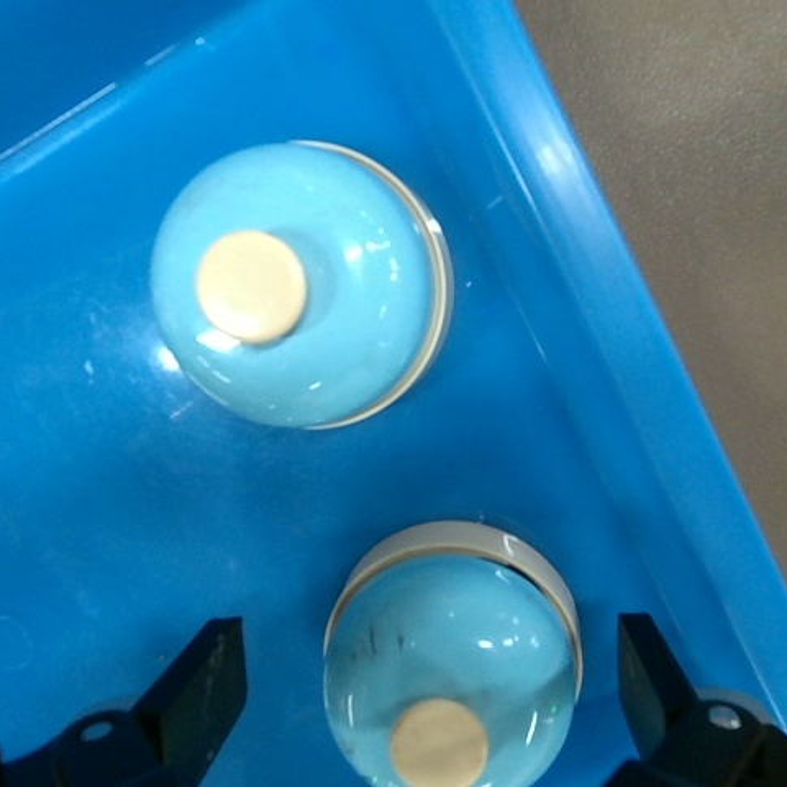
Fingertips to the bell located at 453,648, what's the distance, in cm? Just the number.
3.5
